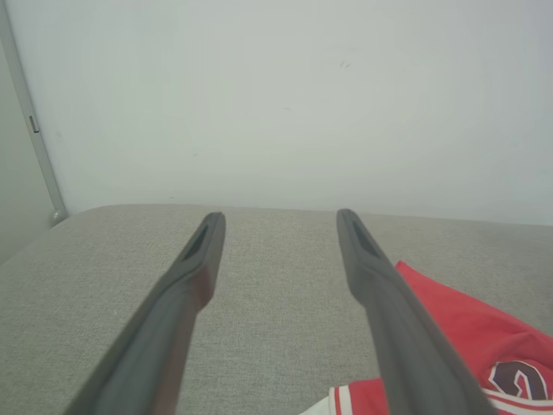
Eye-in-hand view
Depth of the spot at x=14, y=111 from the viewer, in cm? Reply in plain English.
Maybe 57 cm.
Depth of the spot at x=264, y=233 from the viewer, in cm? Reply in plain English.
Maybe 44 cm.
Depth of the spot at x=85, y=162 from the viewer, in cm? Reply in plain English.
Maybe 68 cm.
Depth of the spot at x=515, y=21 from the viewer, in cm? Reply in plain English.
Maybe 50 cm.
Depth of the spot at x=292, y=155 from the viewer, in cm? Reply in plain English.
Maybe 64 cm.
